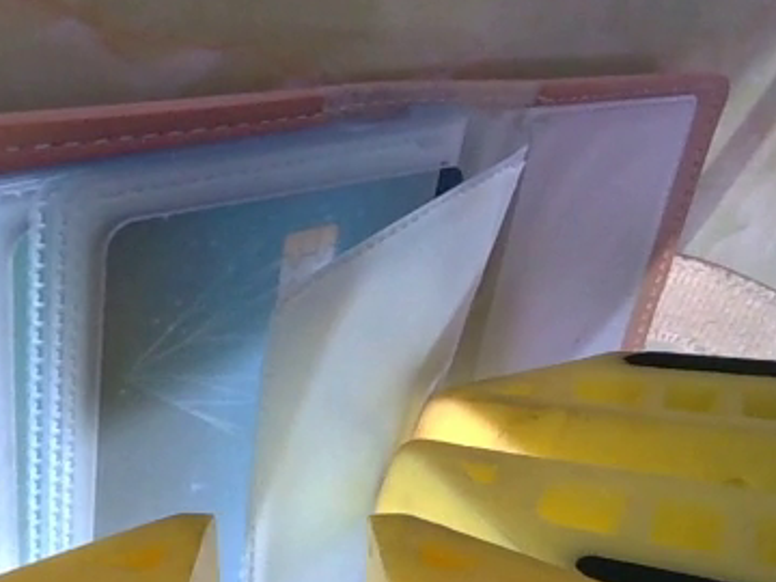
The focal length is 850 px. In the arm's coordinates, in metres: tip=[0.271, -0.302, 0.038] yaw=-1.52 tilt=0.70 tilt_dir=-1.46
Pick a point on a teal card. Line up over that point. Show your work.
Teal card: at (192, 369)
Spot straight below the gripper: (266, 482)
Offset right in the picture ~ -0.003 m
Offset up in the picture ~ 0.013 m
Picture right, in the arm's axes = (cos(yaw), sin(yaw)) = (cos(-1.52), sin(-1.52)) = (0.051, -0.999)
Picture up, in the arm's axes = (-sin(yaw), cos(yaw)) = (0.999, 0.051)
Move = offset right * picture right + offset up * picture up = -0.003 * (0.051, -0.999) + 0.013 * (0.999, 0.051) = (0.013, 0.004) m
Goal = tip + move = (0.271, -0.302) + (0.013, 0.004) = (0.284, -0.298) m
Distance to move = sqrt(0.013**2 + 0.004**2) = 0.014 m
Lined up before the move (within 0.02 m)? 0.014 < 0.02, so yes
